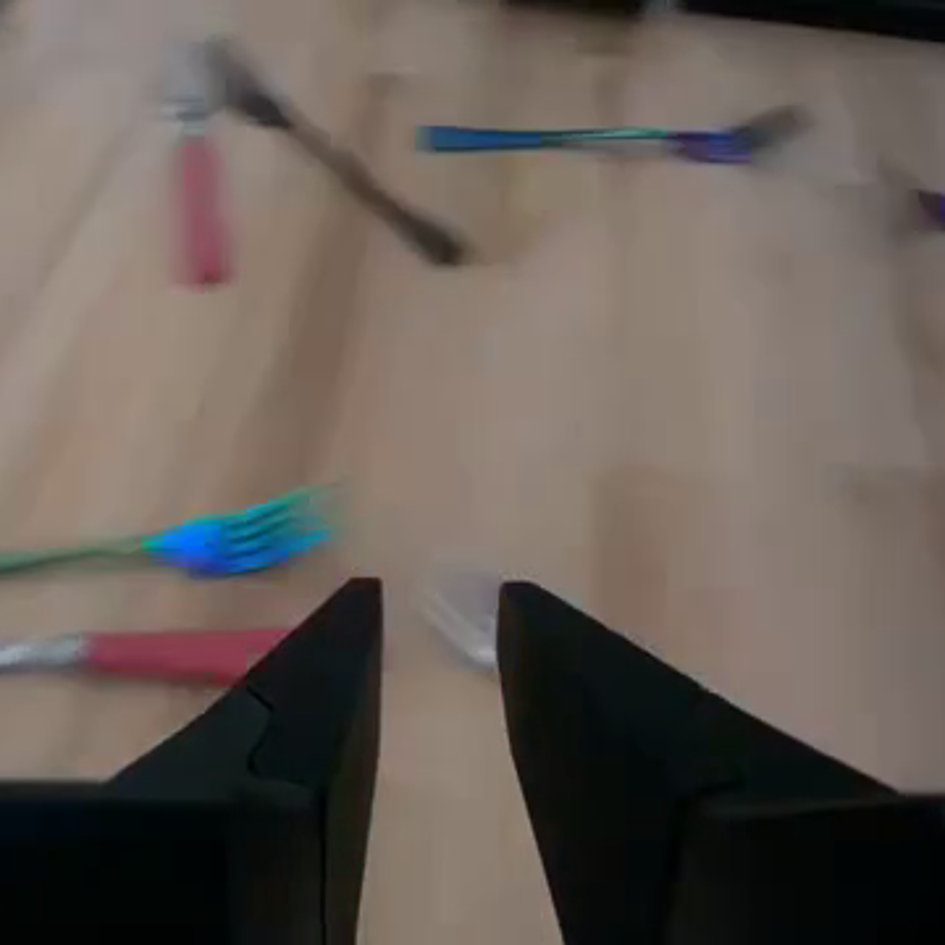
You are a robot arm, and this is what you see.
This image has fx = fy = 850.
* **gripper-frame in-plane TCP move to the dark utensil at column 253, row 101:** Left by 8.1 cm, up by 9.3 cm
* **the red handle at column 171, row 654 alignment move from the tool axis:** Left by 7.8 cm, down by 9.3 cm
* **the dark utensil at column 253, row 101 distance from viewpoint:** 46.7 cm
